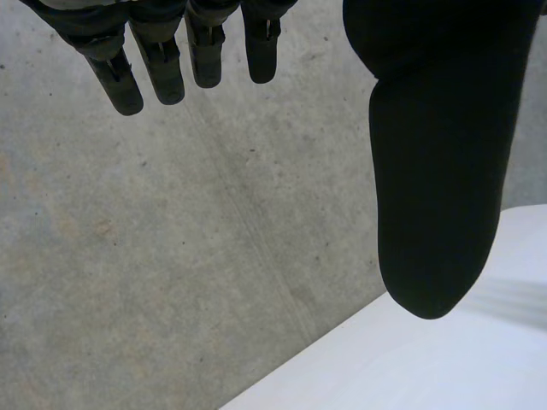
Question: Which is nearer in depth, the point at (194, 359) or the point at (326, 272)?
Answer: The point at (194, 359).

Question: Depth of the point at (436, 388) from the viewer?
Answer: Approximately 0.467 metres.

Question: In this image, which is closer: the point at (35, 135) or the point at (272, 365)?
Answer: The point at (35, 135).

